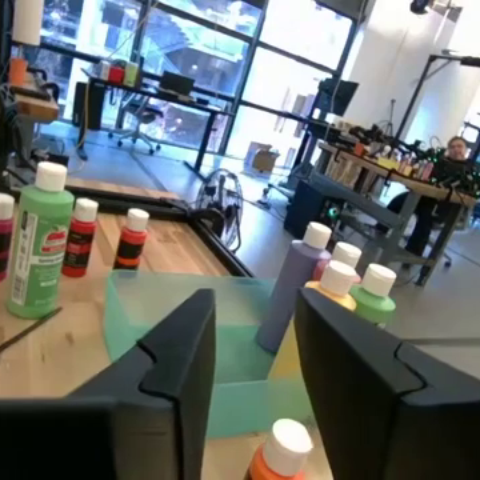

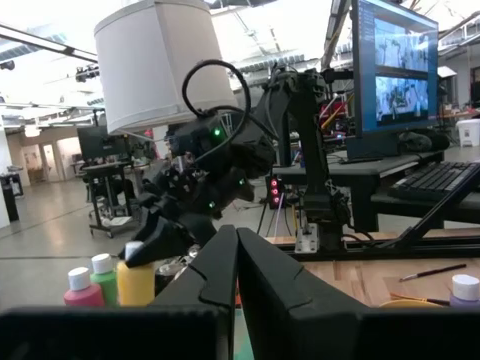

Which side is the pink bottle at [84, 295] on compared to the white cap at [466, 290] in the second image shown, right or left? left
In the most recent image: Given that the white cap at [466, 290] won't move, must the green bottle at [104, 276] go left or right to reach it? right
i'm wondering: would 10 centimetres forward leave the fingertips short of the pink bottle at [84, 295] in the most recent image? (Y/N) Y
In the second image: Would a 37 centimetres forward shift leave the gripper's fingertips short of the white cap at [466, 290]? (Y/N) N
